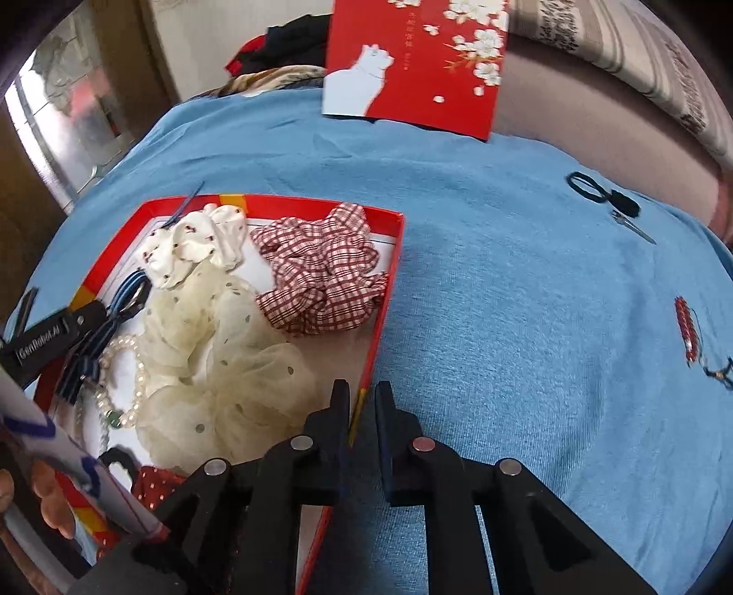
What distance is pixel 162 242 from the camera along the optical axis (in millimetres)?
142

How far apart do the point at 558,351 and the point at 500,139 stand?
0.312 meters

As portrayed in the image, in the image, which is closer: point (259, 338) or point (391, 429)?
point (391, 429)

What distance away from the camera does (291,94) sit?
350 mm

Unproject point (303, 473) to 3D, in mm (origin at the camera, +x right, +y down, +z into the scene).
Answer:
(-16, 44, 68)

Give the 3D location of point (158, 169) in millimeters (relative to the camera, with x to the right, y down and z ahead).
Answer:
(-308, -222, 297)

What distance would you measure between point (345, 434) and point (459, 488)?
41 millimetres

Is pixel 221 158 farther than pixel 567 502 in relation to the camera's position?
Yes

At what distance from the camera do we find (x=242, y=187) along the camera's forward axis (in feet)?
0.748

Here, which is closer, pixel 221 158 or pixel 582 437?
pixel 582 437

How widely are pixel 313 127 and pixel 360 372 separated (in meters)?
0.324

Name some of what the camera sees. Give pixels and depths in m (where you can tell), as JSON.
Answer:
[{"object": "checked scrunchie", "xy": [320, 275], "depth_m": 0.141}, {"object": "cream scrunchie", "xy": [220, 357], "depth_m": 0.116}, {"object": "white cat", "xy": [359, 85], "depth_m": 0.276}, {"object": "pearl bracelet", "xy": [137, 380]}, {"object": "white dotted scrunchie", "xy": [192, 247], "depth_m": 0.146}]

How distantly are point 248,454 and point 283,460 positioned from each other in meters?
0.042

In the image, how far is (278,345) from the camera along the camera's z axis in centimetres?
12.1

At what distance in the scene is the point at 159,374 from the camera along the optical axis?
0.112 metres

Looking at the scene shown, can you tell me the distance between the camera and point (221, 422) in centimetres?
9.9

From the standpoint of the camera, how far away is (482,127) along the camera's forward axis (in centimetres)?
26.6

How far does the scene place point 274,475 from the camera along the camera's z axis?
0.205 feet
